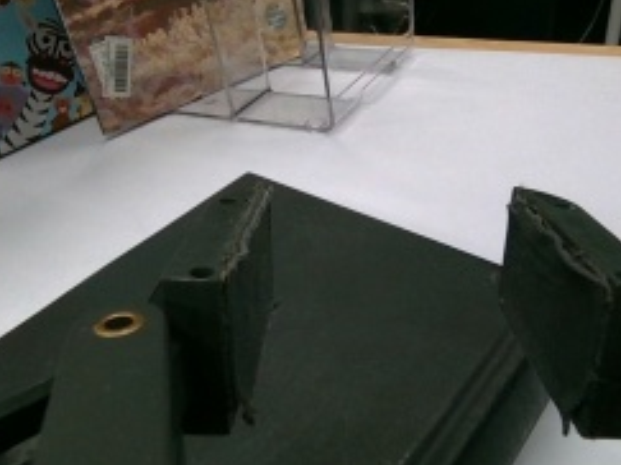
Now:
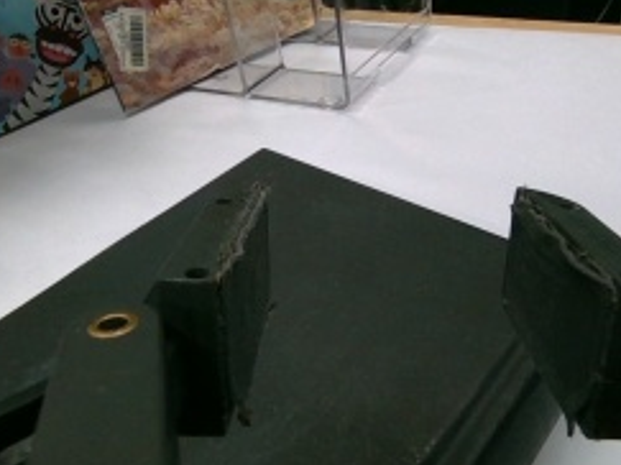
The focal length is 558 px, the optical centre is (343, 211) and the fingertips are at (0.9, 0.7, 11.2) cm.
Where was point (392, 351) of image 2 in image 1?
[369, 368]
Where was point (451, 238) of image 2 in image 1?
[427, 258]
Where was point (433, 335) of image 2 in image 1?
[408, 353]
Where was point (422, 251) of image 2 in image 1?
[399, 271]
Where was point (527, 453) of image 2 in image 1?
out of view
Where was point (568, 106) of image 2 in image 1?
[547, 125]
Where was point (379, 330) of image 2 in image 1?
[357, 349]
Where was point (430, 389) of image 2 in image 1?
[405, 405]
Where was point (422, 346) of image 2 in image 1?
[398, 363]
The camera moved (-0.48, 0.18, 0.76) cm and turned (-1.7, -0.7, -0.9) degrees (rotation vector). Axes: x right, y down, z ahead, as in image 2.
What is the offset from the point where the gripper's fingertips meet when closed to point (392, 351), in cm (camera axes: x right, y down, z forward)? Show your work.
Same point in image 1: (369, 368)
Lens distortion: small
With the camera's turn undone = (369, 368) rotated by (1.7, 0.7, 0.9) degrees = (373, 351)
Disparity in x = 373 - 392 = -19 px
Pixels from centre = 373 - 343 = 30 px
Depth = (focal length * move right - pixels from centre * move ahead) / disparity = (558 * (-0.48) - 30 * 0.76) / (-19) = (-267.84 - 22.8) / (-19) = -290.64 / (-19) = 15.3 cm
Right of the camera = (x - centre x) * depth / focal length = (392 - 343) * 15.3 / 558 = 1.3 cm
Down from the camera = (y - centre y) * depth / focal length = (351 - 211) * 15.3 / 558 = 3.8 cm
From the fingertips = (right, down, depth) - fingertips = (1.3, 3.8, 15.3) - (0.9, 0.7, 11.2) = (0.4, 3.1, 4.1) cm
Would closing now pinch that exact spot? no
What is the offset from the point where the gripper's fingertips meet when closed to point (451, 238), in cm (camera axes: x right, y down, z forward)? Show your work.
Same point in image 1: (427, 258)
Lens distortion: small
With the camera's turn undone = (427, 258) rotated by (1.7, 0.7, 0.9) degrees = (433, 243)
Disparity in x = 433 - 451 = -18 px
Pixels from centre = 433 - 343 = 90 px
Depth = (focal length * move right - pixels from centre * move ahead) / disparity = (558 * (-0.48) - 90 * 0.76) / (-18) = (-267.84 - 68.4) / (-18) = -336.24 / (-18) = 18.7 cm
Right of the camera = (x - centre x) * depth / focal length = (451 - 343) * 18.7 / 558 = 3.6 cm
Down from the camera = (y - centre y) * depth / focal length = (238 - 211) * 18.7 / 558 = 0.9 cm
From the fingertips = (right, down, depth) - fingertips = (3.6, 0.9, 18.7) - (0.9, 0.7, 11.2) = (2.7, 0.2, 7.5) cm
Would closing now pinch that exact spot? no
